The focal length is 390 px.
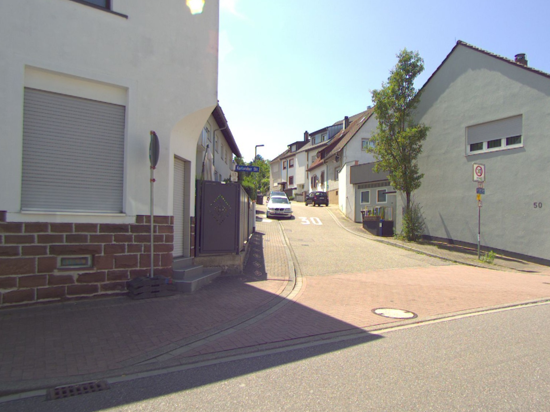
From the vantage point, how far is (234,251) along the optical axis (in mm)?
10015

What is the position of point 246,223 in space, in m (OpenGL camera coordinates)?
(-1.07, -0.61, -14.46)

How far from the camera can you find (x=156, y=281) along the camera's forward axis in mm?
7229

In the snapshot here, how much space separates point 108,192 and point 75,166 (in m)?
0.72

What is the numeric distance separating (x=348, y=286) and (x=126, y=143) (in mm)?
5481

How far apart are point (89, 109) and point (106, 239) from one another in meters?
2.34

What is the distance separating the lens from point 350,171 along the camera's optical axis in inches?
1063

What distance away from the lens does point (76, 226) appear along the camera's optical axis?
22.5ft

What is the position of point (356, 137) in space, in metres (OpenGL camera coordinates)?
(8.21, 6.65, -39.68)

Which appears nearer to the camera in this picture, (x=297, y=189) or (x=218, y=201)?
(x=218, y=201)

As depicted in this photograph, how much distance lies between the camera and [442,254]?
14.1m

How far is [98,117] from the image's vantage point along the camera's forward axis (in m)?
7.34

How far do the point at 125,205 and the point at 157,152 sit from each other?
1209 mm

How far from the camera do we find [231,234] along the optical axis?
32.7 ft

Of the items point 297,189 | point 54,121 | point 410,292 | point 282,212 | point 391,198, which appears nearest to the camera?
point 54,121

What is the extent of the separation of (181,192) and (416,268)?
7076 millimetres

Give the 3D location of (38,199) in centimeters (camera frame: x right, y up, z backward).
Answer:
(-410, 11, -671)

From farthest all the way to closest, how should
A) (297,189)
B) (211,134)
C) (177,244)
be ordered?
(297,189)
(211,134)
(177,244)

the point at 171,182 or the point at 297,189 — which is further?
the point at 297,189

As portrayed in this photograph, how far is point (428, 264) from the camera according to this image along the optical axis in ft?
40.6

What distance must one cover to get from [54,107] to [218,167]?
86.5 ft

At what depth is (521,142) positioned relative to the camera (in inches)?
619

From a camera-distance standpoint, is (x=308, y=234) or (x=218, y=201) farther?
(x=308, y=234)
